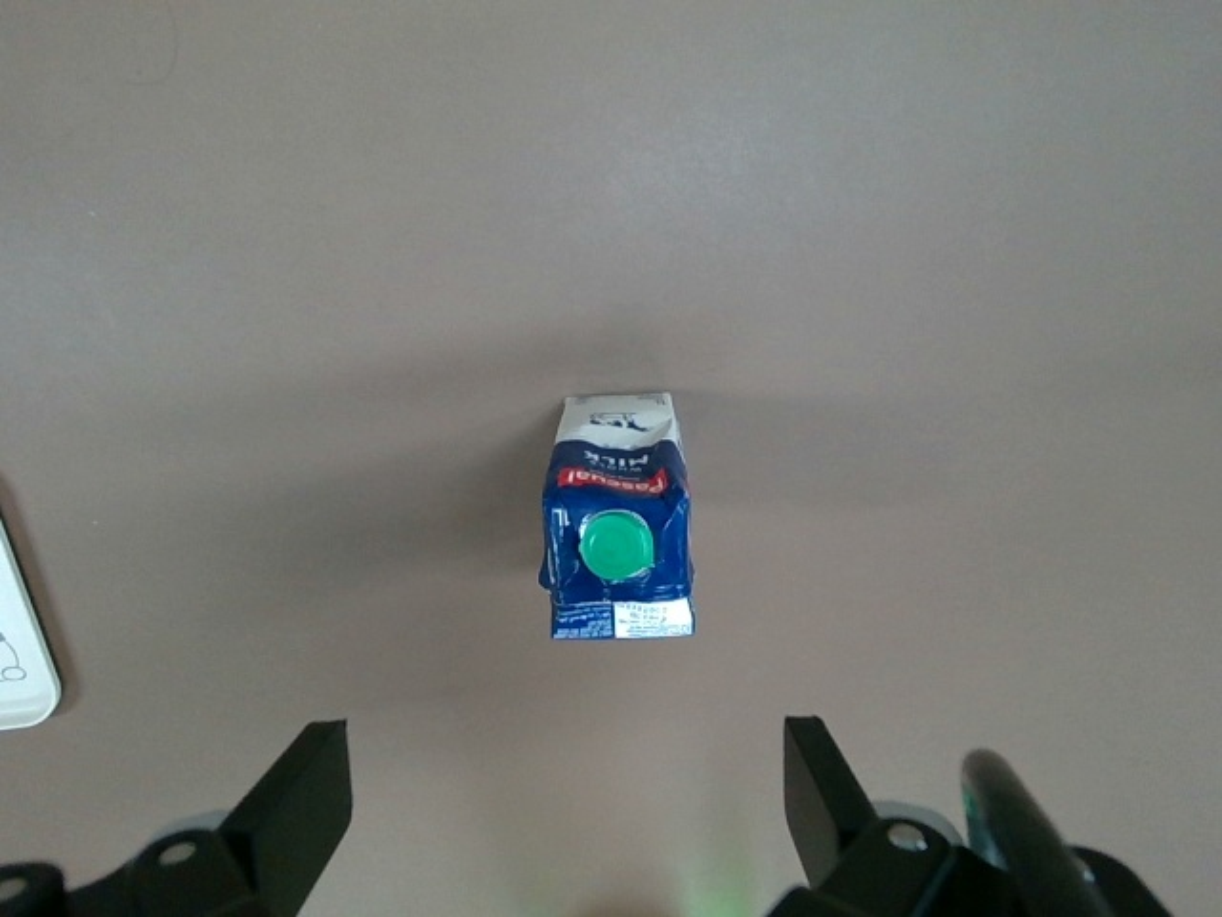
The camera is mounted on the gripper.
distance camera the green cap 33.7 cm
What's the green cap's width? 3.3 cm
